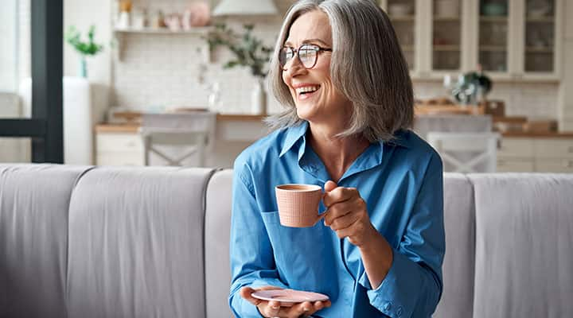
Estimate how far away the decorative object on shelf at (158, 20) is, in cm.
678.5
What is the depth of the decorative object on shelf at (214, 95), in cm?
515.6
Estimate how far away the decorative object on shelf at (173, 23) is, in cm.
678.1
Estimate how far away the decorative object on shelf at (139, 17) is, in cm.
684.4
